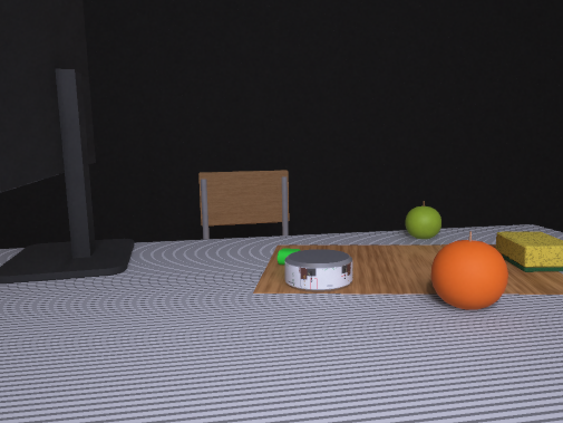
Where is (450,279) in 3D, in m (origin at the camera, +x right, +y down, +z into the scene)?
(0.172, 0.069, 0.491)

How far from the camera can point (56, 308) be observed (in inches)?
21.94

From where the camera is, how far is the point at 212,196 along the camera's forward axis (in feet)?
7.66

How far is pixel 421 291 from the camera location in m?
0.58

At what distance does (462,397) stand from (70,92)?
64.3cm

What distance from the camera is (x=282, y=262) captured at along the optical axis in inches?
27.95

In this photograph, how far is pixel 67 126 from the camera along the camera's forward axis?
0.73 metres

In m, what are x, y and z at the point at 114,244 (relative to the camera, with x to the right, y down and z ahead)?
(-0.275, 0.057, 0.841)

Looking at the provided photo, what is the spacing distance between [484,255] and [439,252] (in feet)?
0.15

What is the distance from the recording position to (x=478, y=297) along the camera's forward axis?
48.3cm

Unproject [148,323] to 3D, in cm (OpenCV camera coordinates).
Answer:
(-13.1, 11.2, 50.4)

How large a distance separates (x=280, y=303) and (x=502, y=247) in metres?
0.38

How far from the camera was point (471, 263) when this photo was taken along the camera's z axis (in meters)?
0.48

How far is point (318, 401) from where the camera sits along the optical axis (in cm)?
34.2

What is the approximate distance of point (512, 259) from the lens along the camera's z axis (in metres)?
0.69

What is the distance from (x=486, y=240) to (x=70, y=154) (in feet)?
2.25
